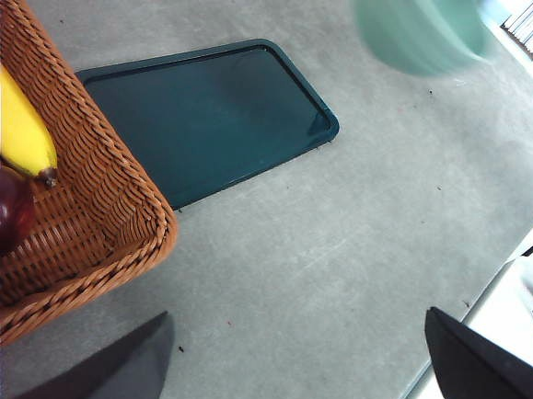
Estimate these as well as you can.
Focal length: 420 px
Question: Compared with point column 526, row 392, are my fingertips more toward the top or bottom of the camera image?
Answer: top

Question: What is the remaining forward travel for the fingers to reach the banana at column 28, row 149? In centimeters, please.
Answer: 18.8

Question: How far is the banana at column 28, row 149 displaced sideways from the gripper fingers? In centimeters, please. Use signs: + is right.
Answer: -19.2

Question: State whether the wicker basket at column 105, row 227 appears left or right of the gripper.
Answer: left

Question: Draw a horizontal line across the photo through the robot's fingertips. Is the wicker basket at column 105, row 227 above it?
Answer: yep

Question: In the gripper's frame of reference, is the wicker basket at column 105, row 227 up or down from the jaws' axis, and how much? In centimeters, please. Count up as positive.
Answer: -4.9

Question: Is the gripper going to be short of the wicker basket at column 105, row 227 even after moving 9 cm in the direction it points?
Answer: yep

